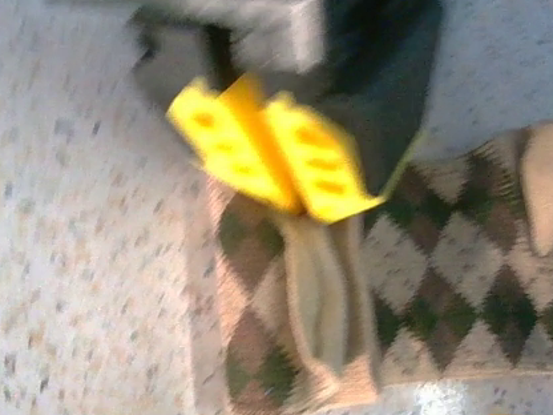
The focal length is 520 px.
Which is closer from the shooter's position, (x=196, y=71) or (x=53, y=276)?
(x=196, y=71)

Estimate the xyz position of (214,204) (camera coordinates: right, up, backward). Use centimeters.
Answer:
(-2.0, 0.1, -17.5)

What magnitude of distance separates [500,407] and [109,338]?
137 mm

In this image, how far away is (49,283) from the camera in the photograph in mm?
159

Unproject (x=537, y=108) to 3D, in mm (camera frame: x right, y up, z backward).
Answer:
(116, 44, -229)

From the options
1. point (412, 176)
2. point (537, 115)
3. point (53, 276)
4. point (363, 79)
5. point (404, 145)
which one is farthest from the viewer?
point (537, 115)

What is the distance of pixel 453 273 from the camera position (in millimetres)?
179

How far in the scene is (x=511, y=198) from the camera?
0.185 m

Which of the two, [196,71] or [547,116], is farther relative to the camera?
[547,116]

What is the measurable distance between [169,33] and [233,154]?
39 mm

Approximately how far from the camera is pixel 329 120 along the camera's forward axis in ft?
0.365

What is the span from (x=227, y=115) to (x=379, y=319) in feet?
0.281

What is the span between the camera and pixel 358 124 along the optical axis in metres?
0.108

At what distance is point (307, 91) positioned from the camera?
105 mm

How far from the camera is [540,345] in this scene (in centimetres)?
17.9

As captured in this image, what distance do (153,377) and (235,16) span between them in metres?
0.108

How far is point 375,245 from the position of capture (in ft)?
0.585

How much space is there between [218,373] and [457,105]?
0.146 metres

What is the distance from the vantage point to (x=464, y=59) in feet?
0.749

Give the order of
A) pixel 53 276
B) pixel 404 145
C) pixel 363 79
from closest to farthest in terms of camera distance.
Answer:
pixel 363 79 → pixel 404 145 → pixel 53 276

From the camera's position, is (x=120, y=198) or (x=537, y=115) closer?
(x=120, y=198)

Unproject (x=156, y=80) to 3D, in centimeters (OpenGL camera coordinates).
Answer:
(-2.9, 3.0, -12.9)

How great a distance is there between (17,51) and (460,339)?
0.178 m
